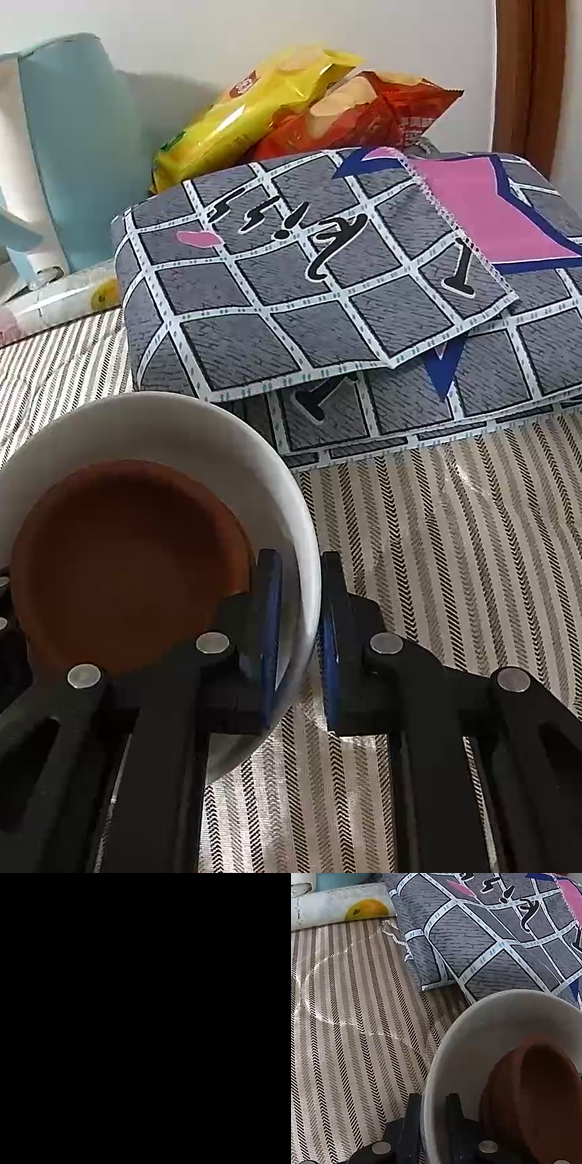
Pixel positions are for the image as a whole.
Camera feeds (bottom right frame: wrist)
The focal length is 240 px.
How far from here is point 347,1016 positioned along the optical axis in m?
0.154

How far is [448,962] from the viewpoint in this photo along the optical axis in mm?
151

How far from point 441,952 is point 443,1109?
0.333ft

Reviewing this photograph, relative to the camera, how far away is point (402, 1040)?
0.507 feet

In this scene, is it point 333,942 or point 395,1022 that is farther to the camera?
point 333,942

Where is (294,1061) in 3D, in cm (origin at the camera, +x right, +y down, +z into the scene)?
(-8.7, 2.5, 12.9)

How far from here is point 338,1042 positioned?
0.143 metres

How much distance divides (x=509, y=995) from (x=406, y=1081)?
0.252 feet

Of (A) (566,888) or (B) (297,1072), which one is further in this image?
(A) (566,888)

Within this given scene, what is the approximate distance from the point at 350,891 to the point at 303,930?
0.056 meters

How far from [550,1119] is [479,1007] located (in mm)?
72

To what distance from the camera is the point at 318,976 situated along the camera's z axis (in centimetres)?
16.6

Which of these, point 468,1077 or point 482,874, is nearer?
point 468,1077

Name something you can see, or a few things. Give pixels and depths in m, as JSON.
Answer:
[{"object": "folded grey checked cloth", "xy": [507, 923], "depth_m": 0.183}, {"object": "brown shallow dish", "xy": [539, 1104], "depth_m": 0.113}, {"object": "white bowl", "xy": [519, 1021], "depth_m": 0.124}]

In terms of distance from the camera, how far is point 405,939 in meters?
0.177

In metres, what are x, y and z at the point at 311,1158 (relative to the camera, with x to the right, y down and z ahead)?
(-0.068, 0.075, 0.102)

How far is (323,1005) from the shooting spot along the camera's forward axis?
155 millimetres

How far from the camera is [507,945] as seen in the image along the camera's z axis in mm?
138
